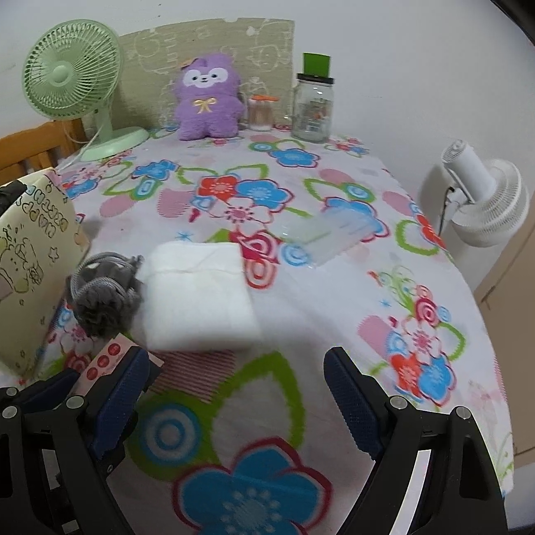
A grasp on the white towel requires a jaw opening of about 7.2cm.
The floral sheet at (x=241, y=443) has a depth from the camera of 12.1cm.
